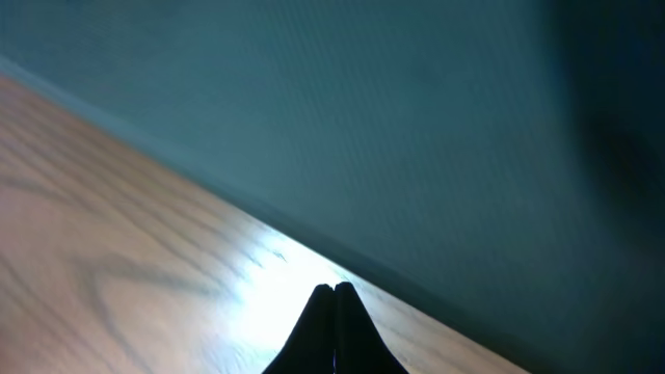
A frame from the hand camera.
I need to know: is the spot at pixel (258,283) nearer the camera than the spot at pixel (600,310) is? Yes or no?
No

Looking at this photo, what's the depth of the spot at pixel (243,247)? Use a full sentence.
The spot at pixel (243,247) lies at roughly 155 millimetres from the camera.

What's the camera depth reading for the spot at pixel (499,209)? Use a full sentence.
The image puts the spot at pixel (499,209) at a depth of 114 millimetres.

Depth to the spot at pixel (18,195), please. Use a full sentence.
The range from the camera to the spot at pixel (18,195) is 204 millimetres.

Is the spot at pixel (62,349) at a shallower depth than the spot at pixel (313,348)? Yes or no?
No

